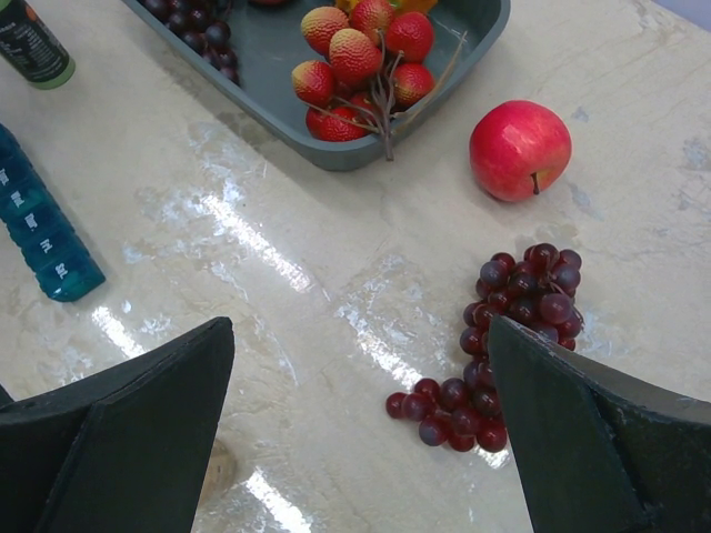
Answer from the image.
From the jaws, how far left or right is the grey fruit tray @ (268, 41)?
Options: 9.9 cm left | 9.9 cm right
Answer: 9.9 cm left
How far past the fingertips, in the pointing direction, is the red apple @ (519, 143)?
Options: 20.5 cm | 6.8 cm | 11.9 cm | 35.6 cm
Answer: 20.5 cm
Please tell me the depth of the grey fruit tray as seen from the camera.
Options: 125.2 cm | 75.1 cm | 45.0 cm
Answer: 45.0 cm
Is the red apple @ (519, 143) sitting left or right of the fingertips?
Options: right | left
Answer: right
